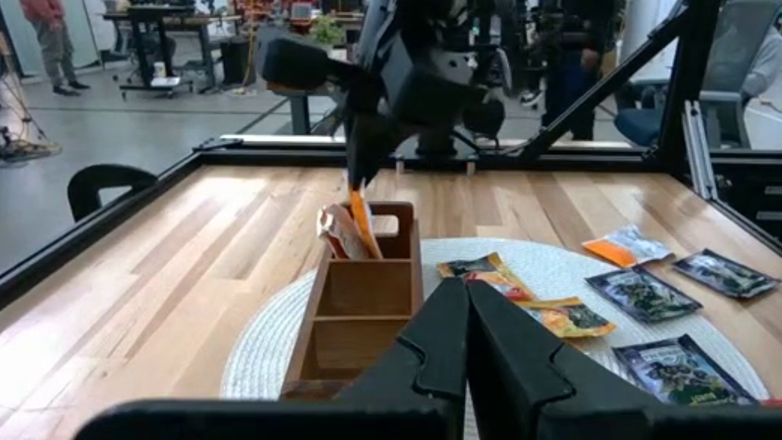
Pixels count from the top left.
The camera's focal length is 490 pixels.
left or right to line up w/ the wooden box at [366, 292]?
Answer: left
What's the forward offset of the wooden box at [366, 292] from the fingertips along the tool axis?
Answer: 24.2cm
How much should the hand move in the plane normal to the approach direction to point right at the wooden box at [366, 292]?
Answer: left 5.9cm; down 12.7cm
